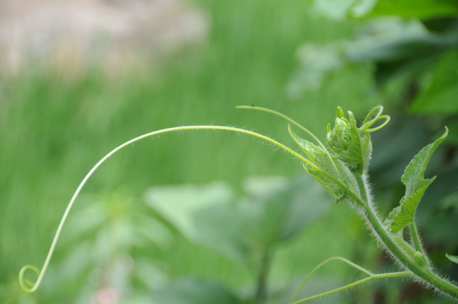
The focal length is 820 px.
greater camera distance (point (451, 183), the bright green foliage seen at (413, 187)) ... point (451, 183)
straight-line distance point (340, 143) to the bright green foliage seen at (413, 187) (millimetres) ... 35
depth to point (436, 96) (millimetres) ... 483
point (335, 190) to point (436, 96) dist (millimetres) ... 191
point (340, 143) distance from viewpoint (millimetres) ... 326
measured depth of point (335, 190) (millimetres) ... 317
